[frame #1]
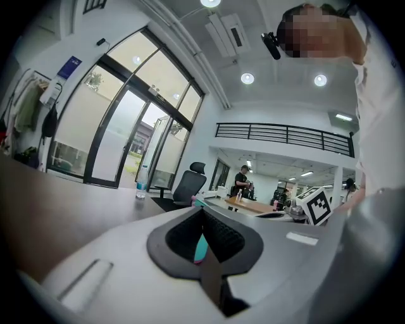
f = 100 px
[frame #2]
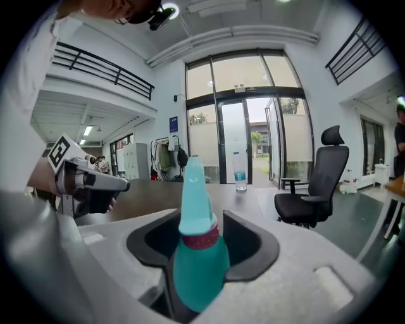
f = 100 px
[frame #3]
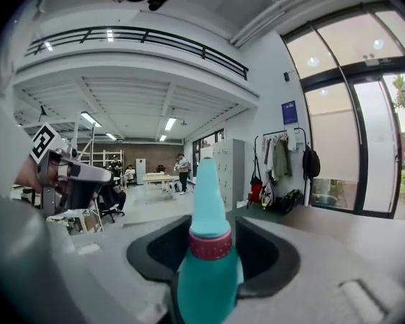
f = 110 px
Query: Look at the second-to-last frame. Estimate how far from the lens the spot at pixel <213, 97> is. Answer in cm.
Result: 234 cm or so.
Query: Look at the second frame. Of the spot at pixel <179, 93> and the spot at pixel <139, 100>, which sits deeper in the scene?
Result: The spot at pixel <179, 93>, it's more distant.
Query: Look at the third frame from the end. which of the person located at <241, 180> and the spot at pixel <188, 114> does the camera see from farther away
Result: The spot at pixel <188, 114> lies farther out.
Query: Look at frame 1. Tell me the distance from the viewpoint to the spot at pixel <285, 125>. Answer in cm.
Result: I'd estimate 293 cm.
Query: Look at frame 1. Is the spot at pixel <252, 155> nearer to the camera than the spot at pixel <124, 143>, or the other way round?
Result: Pretty sure it's the spot at pixel <124, 143>.
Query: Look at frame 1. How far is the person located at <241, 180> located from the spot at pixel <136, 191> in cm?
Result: About 225 cm.
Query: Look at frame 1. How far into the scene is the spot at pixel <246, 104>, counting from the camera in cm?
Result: Depth: 411 cm.
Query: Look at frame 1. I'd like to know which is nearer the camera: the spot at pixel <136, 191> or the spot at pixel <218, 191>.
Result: The spot at pixel <136, 191> is in front.
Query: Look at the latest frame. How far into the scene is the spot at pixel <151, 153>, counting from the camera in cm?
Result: I'd estimate 572 cm.
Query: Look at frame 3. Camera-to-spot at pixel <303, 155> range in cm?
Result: 142 cm.
